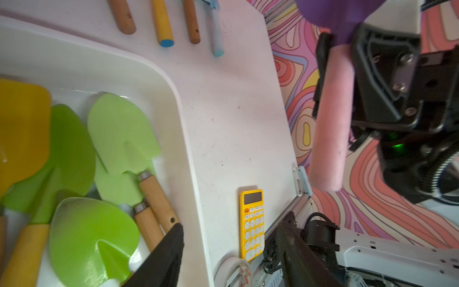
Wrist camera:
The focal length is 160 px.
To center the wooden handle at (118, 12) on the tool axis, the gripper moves 162mm to the left and 140mm up.
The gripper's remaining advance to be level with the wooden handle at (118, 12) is 225mm.
